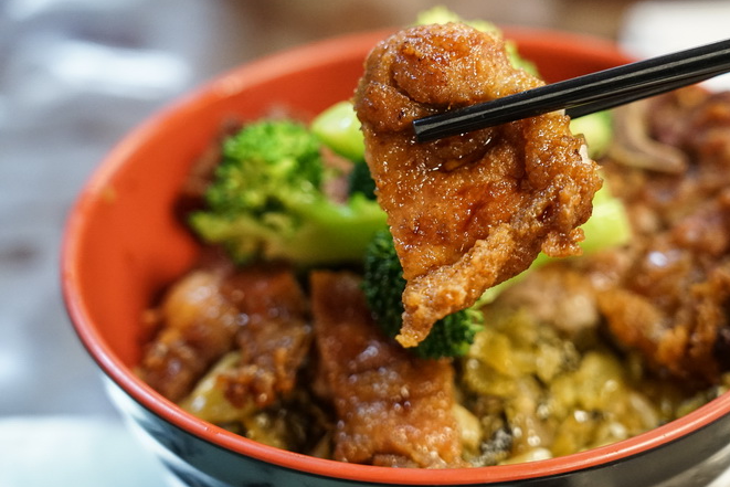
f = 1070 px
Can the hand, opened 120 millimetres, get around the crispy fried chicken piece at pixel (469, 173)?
yep
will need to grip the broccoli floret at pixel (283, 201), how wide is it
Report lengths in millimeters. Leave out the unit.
33
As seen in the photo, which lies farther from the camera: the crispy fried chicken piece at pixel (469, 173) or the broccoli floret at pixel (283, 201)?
broccoli floret
